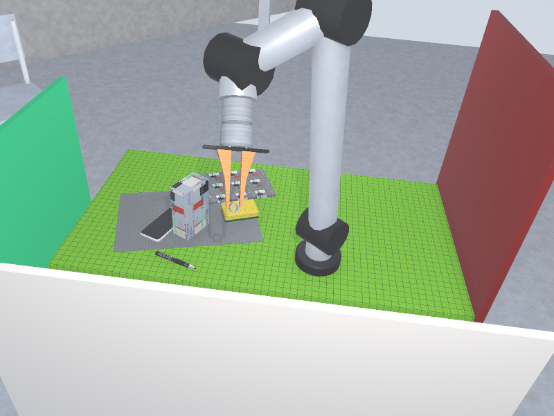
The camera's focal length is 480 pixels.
Of the book located at (253, 187) and the box located at (190, 205), the one with the larger depth is the book.
Going straight from the book located at (253, 187) to the phone located at (159, 227) covers 1.2 ft.
Looking at the sponge located at (244, 213) and the point at (43, 393), what sits nearer the lens is the point at (43, 393).
The distance of the box located at (190, 205) from the sponge located at (244, 213) is about 0.7 ft.
A straight line from the point at (456, 206) to the point at (305, 242) would be 1.6 ft long.
